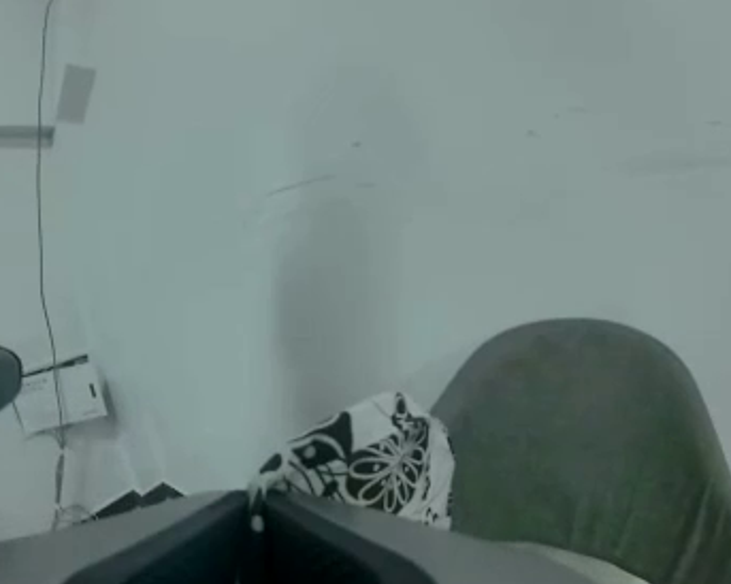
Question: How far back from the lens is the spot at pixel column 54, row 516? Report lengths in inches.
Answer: 22.6 inches

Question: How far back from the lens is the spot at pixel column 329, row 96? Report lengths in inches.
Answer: 19.7 inches

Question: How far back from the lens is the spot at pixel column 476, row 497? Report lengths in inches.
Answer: 14.4 inches

